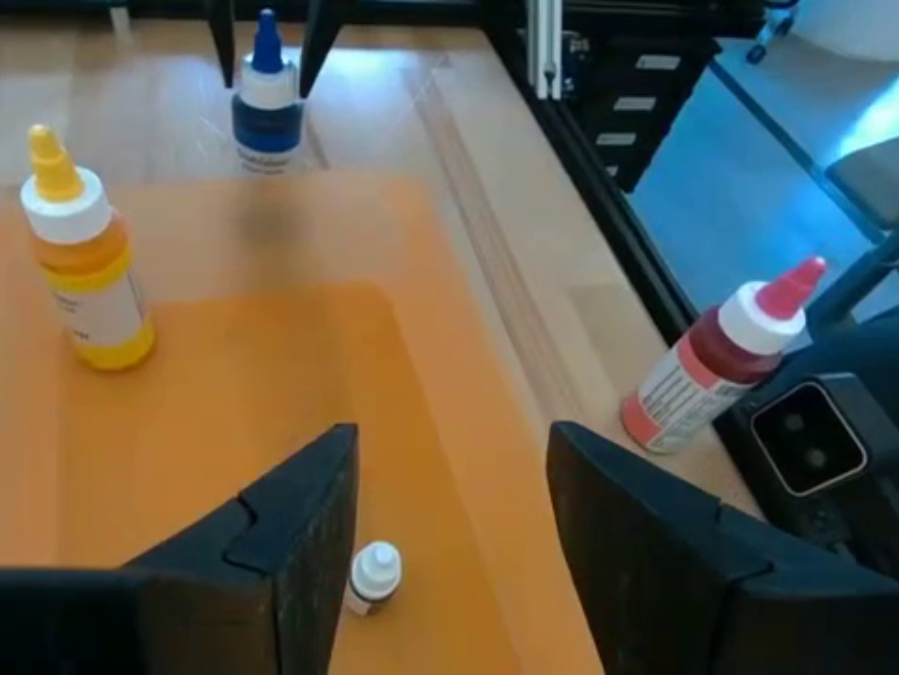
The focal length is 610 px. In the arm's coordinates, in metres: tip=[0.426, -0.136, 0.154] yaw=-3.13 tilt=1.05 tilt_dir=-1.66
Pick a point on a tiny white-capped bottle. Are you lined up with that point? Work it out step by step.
Tiny white-capped bottle: pixel (373, 572)
Going straight down, the gripper lands at: (342, 656)
Error right in the image ≈ 0.005 m
Error up in the image ≈ 0.018 m
Image right, in the arm's axes = (cos(yaw), sin(yaw)) = (cos(-3.13), sin(-3.13)) = (-1.000, -0.012)
Image up, in the arm's axes = (-sin(yaw), cos(yaw)) = (0.012, -1.000)
Move = error right × image right + error up × image up = 0.005 × (-1.000, -0.012) + 0.018 × (0.012, -1.000) = (-0.005, -0.018) m
New position = tip + move = (0.426, -0.136) + (-0.005, -0.018) = (0.421, -0.154) m
Distance to move = √((-0.005)² + (-0.018)²) = 0.019 m
Lined up (within 0.02 m)? 0.019 < 0.02, so yes
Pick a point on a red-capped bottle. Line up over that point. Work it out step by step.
Red-capped bottle: pixel (714, 366)
Going straight down, the gripper lands at: (342, 656)
Error right in the image ≈ 0.143 m
Error up in the image ≈ 0.099 m
Image right, in the arm's axes = (cos(yaw), sin(yaw)) = (cos(-3.13), sin(-3.13)) = (-1.000, -0.012)
Image up, in the arm's axes = (-sin(yaw), cos(yaw)) = (0.012, -1.000)
Move = error right × image right + error up × image up = 0.143 × (-1.000, -0.012) + 0.099 × (0.012, -1.000) = (-0.142, -0.101) m
New position = tip + move = (0.426, -0.136) + (-0.142, -0.101) = (0.284, -0.237) m
Distance to move = √((-0.142)² + (-0.101)²) = 0.174 m
Lined up to begin with (within 0.02 m)? 0.174 ≥ 0.02, so no
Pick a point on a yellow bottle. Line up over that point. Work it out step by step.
Yellow bottle: pixel (85, 263)
Going straight down, the gripper lands at: (342, 656)
Error right in the image ≈ -0.111 m
Error up in the image ≈ 0.112 m
Image right, in the arm's axes = (cos(yaw), sin(yaw)) = (cos(-3.13), sin(-3.13)) = (-1.000, -0.012)
Image up, in the arm's axes = (-sin(yaw), cos(yaw)) = (0.012, -1.000)
Move = error right × image right + error up × image up = -0.111 × (-1.000, -0.012) + 0.112 × (0.012, -1.000) = (0.112, -0.111) m
New position = tip + move = (0.426, -0.136) + (0.112, -0.111) = (0.538, -0.247) m
Distance to move = √(0.112² + (-0.111)²) = 0.158 m
Lined up to begin with (within 0.02 m)? 0.158 ≥ 0.02, so no
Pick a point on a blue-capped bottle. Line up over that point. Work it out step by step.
Blue-capped bottle: pixel (265, 117)
Going straight down, the gripper lands at: (342, 656)
Error right in the image ≈ -0.057 m
Error up in the image ≈ 0.215 m
Image right, in the arm's axes = (cos(yaw), sin(yaw)) = (cos(-3.13), sin(-3.13)) = (-1.000, -0.012)
Image up, in the arm's axes = (-sin(yaw), cos(yaw)) = (0.012, -1.000)
Move = error right × image right + error up × image up = -0.057 × (-1.000, -0.012) + 0.215 × (0.012, -1.000) = (0.060, -0.214) m
New position = tip + move = (0.426, -0.136) + (0.060, -0.214) = (0.486, -0.350) m
Distance to move = √(0.060² + (-0.214)²) = 0.222 m
Lined up to begin with (within 0.02 m)? 0.222 ≥ 0.02, so no
